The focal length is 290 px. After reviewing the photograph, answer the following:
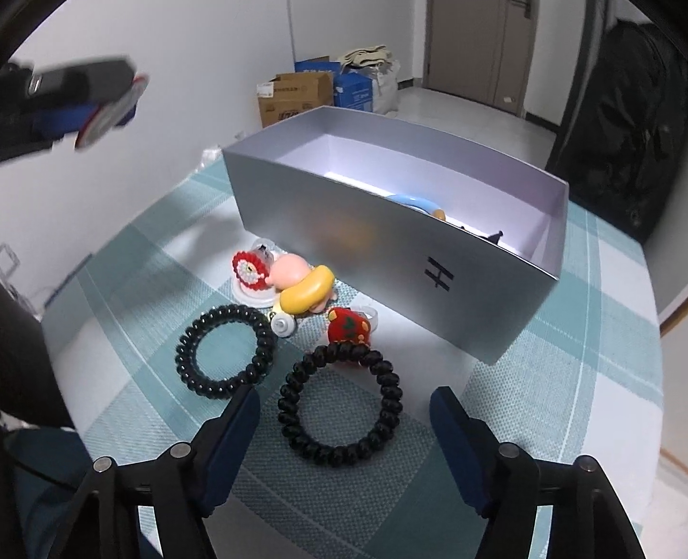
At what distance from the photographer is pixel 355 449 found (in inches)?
3.90

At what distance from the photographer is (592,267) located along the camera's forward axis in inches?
6.61

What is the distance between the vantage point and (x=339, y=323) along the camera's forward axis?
0.122m

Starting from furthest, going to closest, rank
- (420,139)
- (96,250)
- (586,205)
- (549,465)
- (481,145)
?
(96,250), (586,205), (420,139), (481,145), (549,465)

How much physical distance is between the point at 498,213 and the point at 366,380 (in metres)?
0.136

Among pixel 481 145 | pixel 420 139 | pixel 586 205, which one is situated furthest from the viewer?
pixel 586 205

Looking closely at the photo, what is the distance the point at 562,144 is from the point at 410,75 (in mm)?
1806

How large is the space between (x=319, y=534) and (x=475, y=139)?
1.665 meters

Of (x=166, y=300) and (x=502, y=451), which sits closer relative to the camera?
(x=502, y=451)

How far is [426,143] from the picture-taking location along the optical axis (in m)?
0.175

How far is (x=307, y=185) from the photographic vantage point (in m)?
0.129

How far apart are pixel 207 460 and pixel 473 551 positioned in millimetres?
106

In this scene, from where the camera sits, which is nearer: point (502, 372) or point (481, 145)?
point (502, 372)

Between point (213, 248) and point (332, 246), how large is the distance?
9.3cm

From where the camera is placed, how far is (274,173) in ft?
0.453

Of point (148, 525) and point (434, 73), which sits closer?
point (148, 525)

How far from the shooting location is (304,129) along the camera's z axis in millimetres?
200

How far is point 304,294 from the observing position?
0.135m

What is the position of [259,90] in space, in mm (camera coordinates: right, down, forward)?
(-321, -744, 944)

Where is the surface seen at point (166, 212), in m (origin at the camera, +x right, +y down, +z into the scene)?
(-0.157, -0.064, 0.224)

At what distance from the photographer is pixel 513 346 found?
0.131 m

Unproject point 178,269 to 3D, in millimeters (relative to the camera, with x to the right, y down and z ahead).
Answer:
(-111, -9, 176)

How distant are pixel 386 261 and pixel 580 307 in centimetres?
13.7
